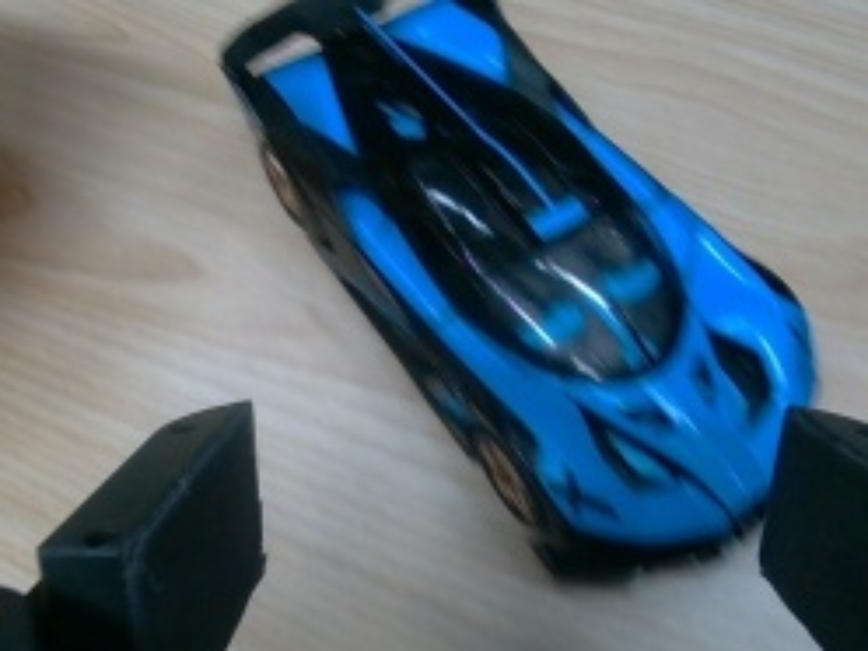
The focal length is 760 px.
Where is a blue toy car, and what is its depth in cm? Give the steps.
Location: (537, 278)
Opposite edges: (393, 352), (641, 169)
Size in the image = √((641 − 393)² + (352 − 169)²) = 308 px
Real size ≈ 6.4 cm
Depth = focal length × real size ÷ size in the image = 760 × 6.4 ÷ 308 = 15.8 cm
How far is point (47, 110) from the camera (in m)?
0.205
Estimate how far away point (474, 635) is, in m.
0.141
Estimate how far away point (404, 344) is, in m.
0.156
